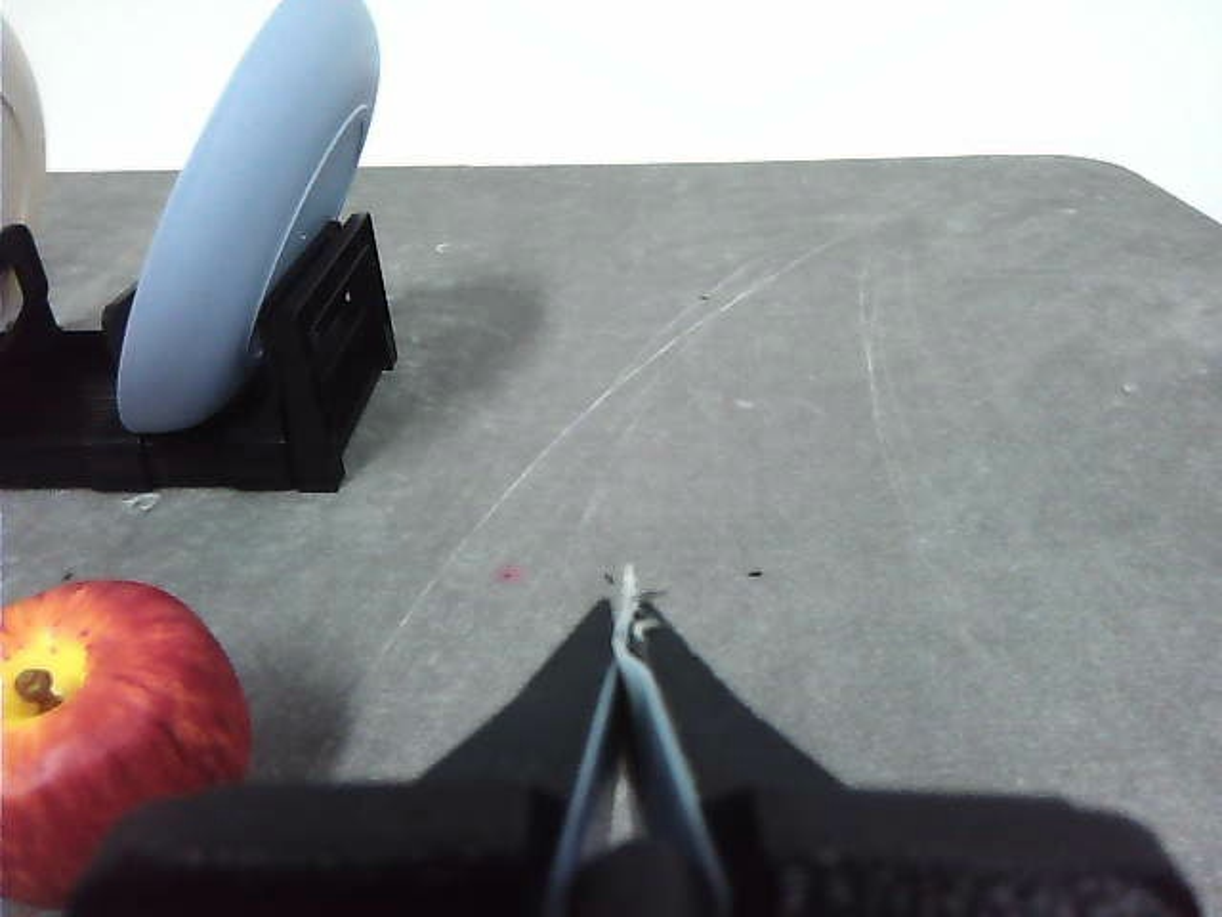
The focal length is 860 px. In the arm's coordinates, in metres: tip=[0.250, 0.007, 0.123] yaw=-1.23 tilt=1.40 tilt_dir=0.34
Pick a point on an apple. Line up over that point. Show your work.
Apple: pixel (105, 726)
Spot straight below the gripper: below the image
Offset right in the image ≈ -0.112 m
Offset up in the image ≈ 0.029 m
Image right, in the arm's axes = (cos(yaw), sin(yaw)) = (cos(-1.23), sin(-1.23)) = (0.334, -0.942)
Image up, in the arm's axes = (-sin(yaw), cos(yaw)) = (0.942, 0.334)
Move = offset right · image right + offset up · image up = -0.112 · (0.334, -0.942) + 0.029 · (0.942, 0.334) = (-0.010, 0.115) m
New position = tip + move = (0.250, 0.007) + (-0.010, 0.115) = (0.240, 0.122) m
Distance to move = √((-0.010)² + 0.115²) = 0.115 m
Lined up already (within 0.02 m)? 0.115 ≥ 0.02, so no
